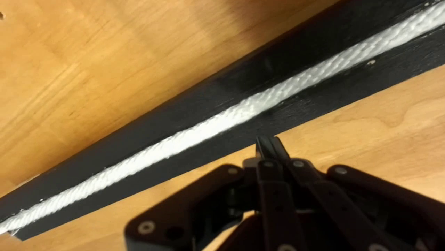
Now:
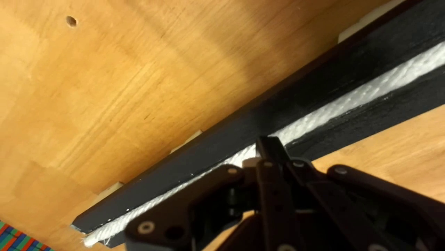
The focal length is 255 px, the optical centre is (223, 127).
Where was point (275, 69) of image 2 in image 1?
[188, 84]
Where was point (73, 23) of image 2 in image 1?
[1, 17]
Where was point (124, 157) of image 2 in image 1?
[48, 151]
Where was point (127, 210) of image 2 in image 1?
[41, 199]
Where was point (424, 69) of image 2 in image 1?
[278, 99]
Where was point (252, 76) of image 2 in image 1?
[169, 88]
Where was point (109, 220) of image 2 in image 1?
[21, 210]
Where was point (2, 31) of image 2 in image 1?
out of view
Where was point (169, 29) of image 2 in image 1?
[94, 37]
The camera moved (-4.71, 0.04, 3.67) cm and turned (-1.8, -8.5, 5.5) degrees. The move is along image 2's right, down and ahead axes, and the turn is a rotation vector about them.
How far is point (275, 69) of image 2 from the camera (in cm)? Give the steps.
In image 1: (188, 84)
Lens distortion: small
Without the rotation = (188, 84) rotated by (1.8, 8.5, -5.5) degrees = (222, 78)
Disparity in x = 222 - 275 = -53 px
Pixels from centre = 222 - 223 = -1 px
Depth = (focal length × move right - pixels from centre × move ahead) / disparity = (255 × (-4.71) - (-1) × 3.67) / (-53) = (-1201.05 - (-3.67)) / (-53) = -1197.38 / (-53) = 22.6 cm
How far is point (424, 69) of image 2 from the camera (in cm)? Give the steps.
In image 1: (278, 99)
Lens distortion: small
Without the rotation = (278, 99) rotated by (1.8, 8.5, -5.5) degrees = (316, 82)
Disparity in x = 316 - 424 = -108 px
Pixels from centre = 316 - 223 = 93 px
Depth = (focal length × move right - pixels from centre × move ahead) / disparity = (255 × (-4.71) - 93 × 3.67) / (-108) = (-1201.05 - 341.31) / (-108) = -1542.36 / (-108) = 14.3 cm
